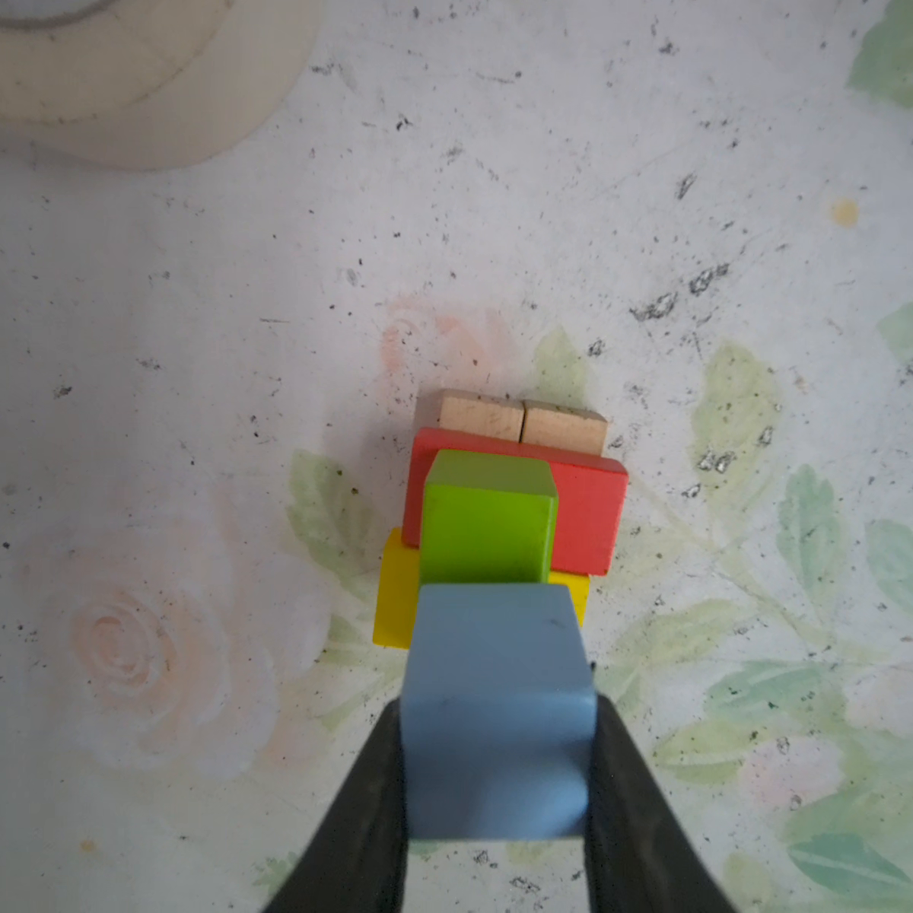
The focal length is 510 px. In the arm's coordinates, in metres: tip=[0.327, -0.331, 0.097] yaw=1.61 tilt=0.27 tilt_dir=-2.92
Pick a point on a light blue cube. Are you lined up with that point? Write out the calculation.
Light blue cube: pixel (499, 701)
Spot straight below the gripper: (494, 736)
Offset right in the picture: about 0.002 m
Offset up in the picture: about 0.017 m
Picture right, in the arm's axes = (cos(yaw), sin(yaw)) = (cos(1.61), sin(1.61)) = (-0.039, 0.999)
Picture up, in the arm's axes = (-sin(yaw), cos(yaw)) = (-0.999, -0.039)
Move = offset right * picture right + offset up * picture up = 0.002 * (-0.039, 0.999) + 0.017 * (-0.999, -0.039) = (-0.017, 0.001) m
New position = tip + move = (0.327, -0.331) + (-0.017, 0.001) = (0.310, -0.330) m
Length of the move = sqrt((-0.017)^2 + 0.001^2) = 0.017 m
Lined up (within 0.02 m)? 0.017 < 0.02, so yes
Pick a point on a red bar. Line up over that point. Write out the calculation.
Red bar: pixel (590, 480)
Spot straight below the gripper: (494, 736)
Offset right in the picture: about 0.024 m
Offset up in the picture: about 0.030 m
Picture right, in the arm's axes = (cos(yaw), sin(yaw)) = (cos(1.61), sin(1.61)) = (-0.039, 0.999)
Picture up, in the arm's axes = (-sin(yaw), cos(yaw)) = (-0.999, -0.039)
Move = offset right * picture right + offset up * picture up = 0.024 * (-0.039, 0.999) + 0.030 * (-0.999, -0.039) = (-0.031, 0.023) m
New position = tip + move = (0.327, -0.331) + (-0.031, 0.023) = (0.296, -0.308) m
Length of the move = sqrt((-0.031)^2 + 0.023^2) = 0.039 m
Already lined up (within 0.02 m)? 0.039 >= 0.02, so no
